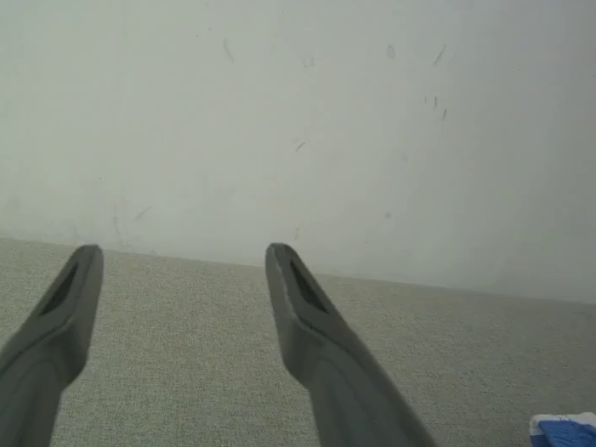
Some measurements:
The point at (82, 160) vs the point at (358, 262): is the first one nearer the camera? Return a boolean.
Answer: True
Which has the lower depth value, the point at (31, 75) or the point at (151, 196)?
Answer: The point at (31, 75).
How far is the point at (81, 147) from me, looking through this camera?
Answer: 19.7 inches.
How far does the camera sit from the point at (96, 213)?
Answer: 21.5 inches.
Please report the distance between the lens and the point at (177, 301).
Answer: 14.5 inches.
